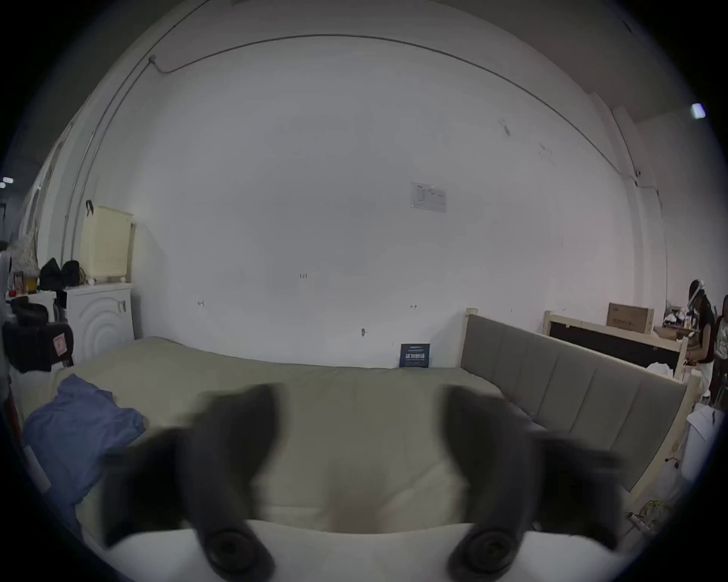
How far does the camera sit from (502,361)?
0.770 metres

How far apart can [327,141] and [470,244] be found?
105.0 centimetres

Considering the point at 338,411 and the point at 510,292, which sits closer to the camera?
the point at 338,411

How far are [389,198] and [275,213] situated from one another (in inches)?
24.80

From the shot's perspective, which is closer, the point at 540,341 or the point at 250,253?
the point at 540,341

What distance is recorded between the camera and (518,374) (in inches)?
25.75

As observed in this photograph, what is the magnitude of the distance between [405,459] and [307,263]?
0.963m

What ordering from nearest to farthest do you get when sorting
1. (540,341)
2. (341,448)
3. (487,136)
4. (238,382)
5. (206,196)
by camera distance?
(341,448)
(540,341)
(238,382)
(206,196)
(487,136)

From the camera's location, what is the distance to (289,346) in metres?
1.106

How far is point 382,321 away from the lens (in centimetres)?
116.0

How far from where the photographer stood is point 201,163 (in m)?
0.971

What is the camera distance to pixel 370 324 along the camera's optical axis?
45.45 inches

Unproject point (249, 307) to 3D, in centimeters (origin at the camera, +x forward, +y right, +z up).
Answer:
(107.3, -62.9, -8.9)

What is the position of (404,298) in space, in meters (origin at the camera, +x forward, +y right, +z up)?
(1.164, 0.220, -0.035)

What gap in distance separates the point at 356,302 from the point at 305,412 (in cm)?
63.0

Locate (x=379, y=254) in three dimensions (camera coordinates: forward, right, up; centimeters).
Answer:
(113.3, 8.3, 20.0)

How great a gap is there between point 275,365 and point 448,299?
3.338 ft

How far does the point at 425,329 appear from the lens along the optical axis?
1.188 m

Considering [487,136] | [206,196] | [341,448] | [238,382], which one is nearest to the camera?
[341,448]

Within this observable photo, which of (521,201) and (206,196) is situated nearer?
(206,196)

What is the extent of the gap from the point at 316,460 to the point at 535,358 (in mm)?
779

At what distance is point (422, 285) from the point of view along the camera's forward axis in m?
1.169

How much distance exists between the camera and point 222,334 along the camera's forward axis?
1062 mm
